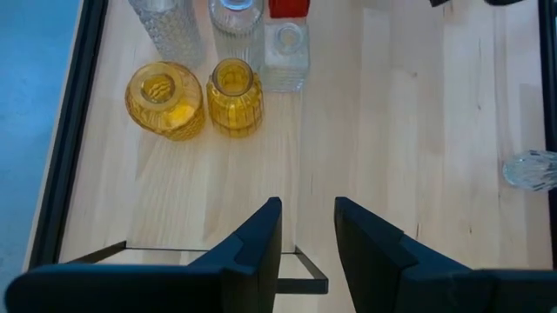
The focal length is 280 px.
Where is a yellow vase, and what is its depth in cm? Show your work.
Pixel: (163, 90)
Edges: (154, 132), (181, 65)
Size in pixels = √((181 − 154)² + (132 − 65)²) = 72 px
Physical size ≈ 6.8 cm
Depth = focal length × physical size / size in pixels = 280 × 6.8 / 72 = 26.4 cm
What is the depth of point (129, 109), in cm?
25.7
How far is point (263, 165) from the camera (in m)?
0.35
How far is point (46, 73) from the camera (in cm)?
116.7
